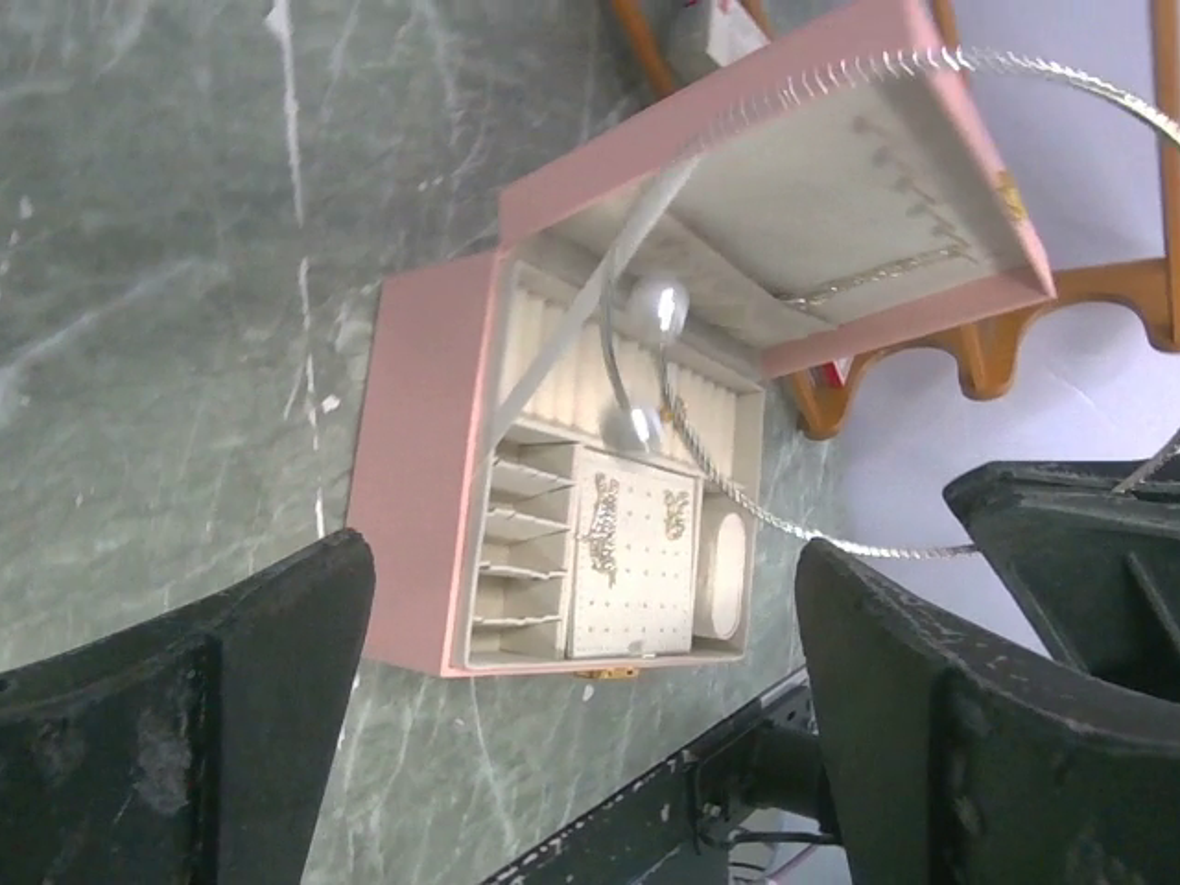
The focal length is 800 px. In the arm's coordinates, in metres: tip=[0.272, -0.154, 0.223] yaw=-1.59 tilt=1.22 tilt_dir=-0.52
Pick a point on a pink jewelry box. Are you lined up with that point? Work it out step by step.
Pink jewelry box: pixel (565, 552)
Spot straight below the gripper: (108, 522)
Gap right in the image ~ 0.157 m
Gap up in the image ~ -0.013 m
Image right, in the arm's axes = (cos(yaw), sin(yaw)) = (cos(-1.59), sin(-1.59)) = (-0.019, -1.000)
Image up, in the arm's axes = (-sin(yaw), cos(yaw)) = (1.000, -0.019)
Move = gap right * image right + gap up * image up = 0.157 * (-0.019, -1.000) + (-0.013) * (1.000, -0.019) = (-0.016, -0.157) m
New position = tip + move = (0.272, -0.154) + (-0.016, -0.157) = (0.256, -0.311) m
Length of the move = sqrt((-0.016)**2 + (-0.157)**2) = 0.158 m
Lined up (within 0.02 m)? 0.158 >= 0.02, so no
